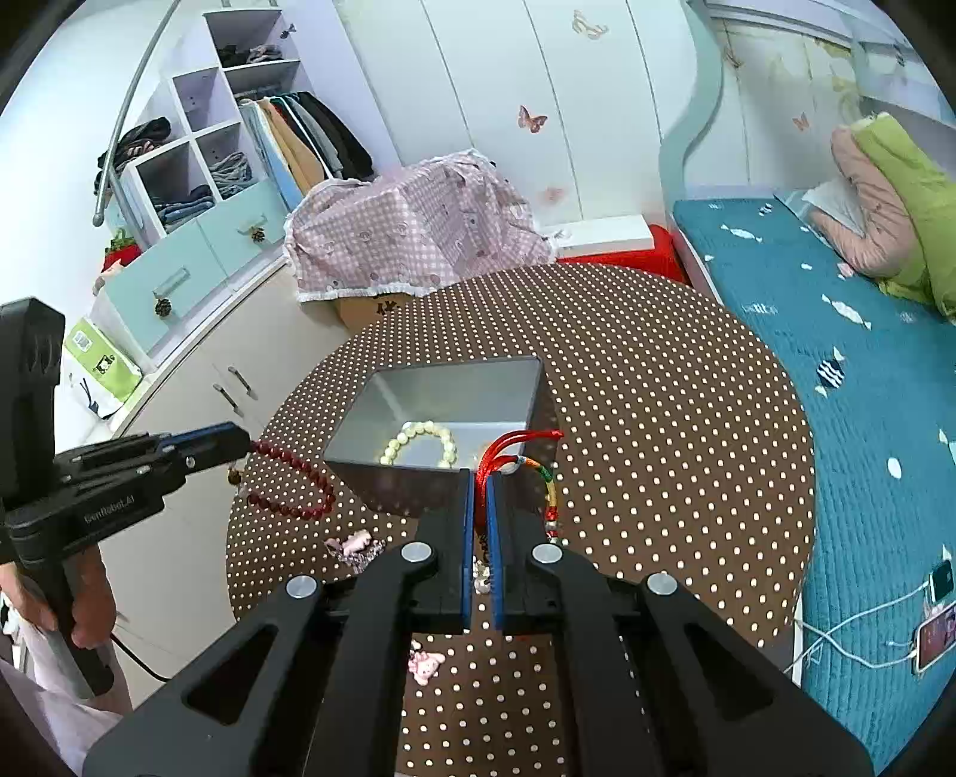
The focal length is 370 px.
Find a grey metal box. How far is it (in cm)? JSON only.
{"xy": [483, 400], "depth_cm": 28.7}
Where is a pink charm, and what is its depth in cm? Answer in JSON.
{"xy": [423, 664], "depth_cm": 16.9}
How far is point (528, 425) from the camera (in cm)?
20.3
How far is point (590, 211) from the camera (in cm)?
143.2
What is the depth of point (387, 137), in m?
1.317
